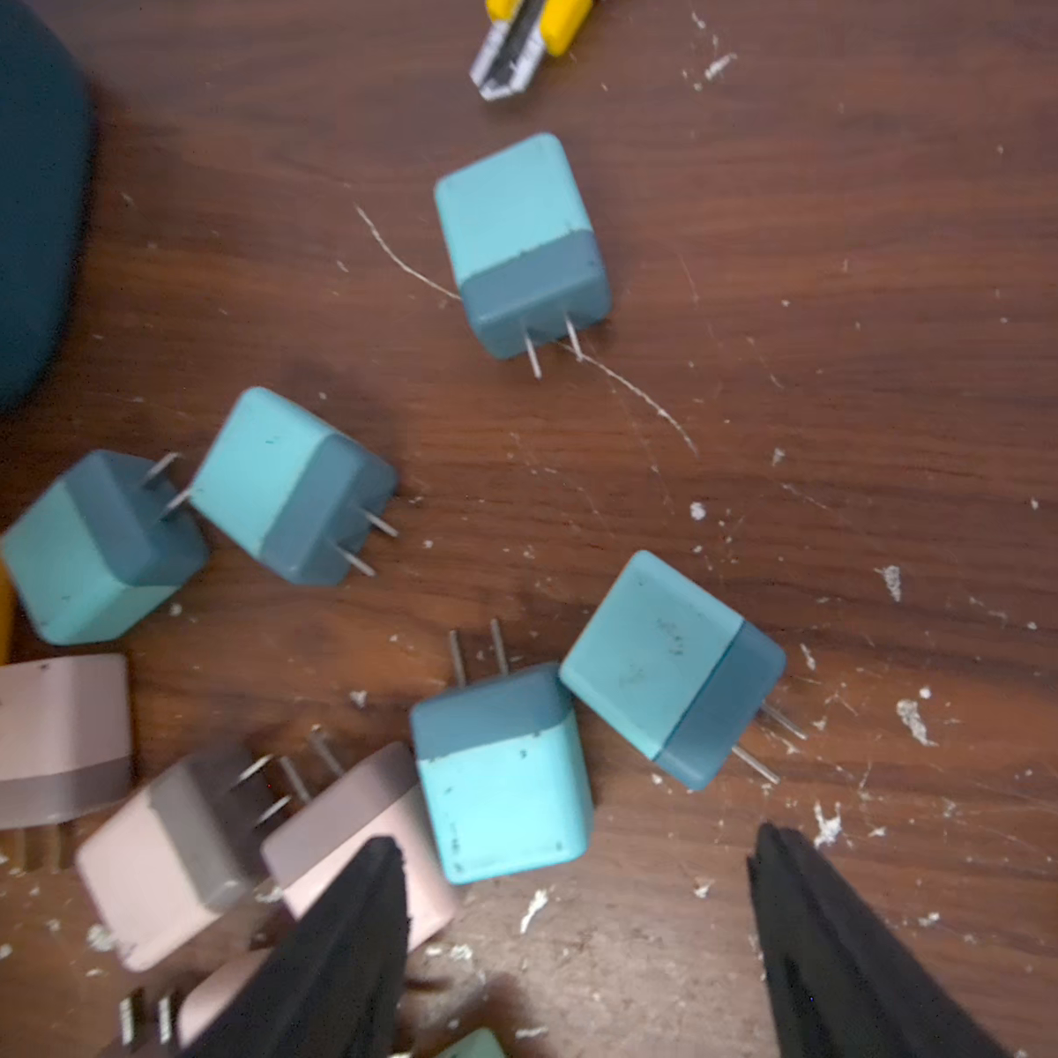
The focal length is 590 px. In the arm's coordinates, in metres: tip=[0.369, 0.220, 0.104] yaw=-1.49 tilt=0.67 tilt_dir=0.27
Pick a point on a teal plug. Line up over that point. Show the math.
Teal plug: pixel (502, 788)
Where the gripper would land: (607, 767)
Error right in the image ≈ -0.026 m
Error up in the image ≈ -0.001 m
Image right, in the arm's axes = (cos(yaw), sin(yaw)) = (cos(-1.49), sin(-1.49)) = (0.081, -0.997)
Image up, in the arm's axes = (-sin(yaw), cos(yaw)) = (0.997, 0.081)
Move = error right * image right + error up * image up = -0.026 * (0.081, -0.997) + (-0.001) * (0.997, 0.081) = (-0.003, 0.026) m
New position = tip + move = (0.369, 0.220) + (-0.003, 0.026) = (0.366, 0.246) m
Distance to move = sqrt((-0.003)^2 + 0.026^2) = 0.026 m
Lined up before moving (within 0.02 m)? 0.026 >= 0.02, so no
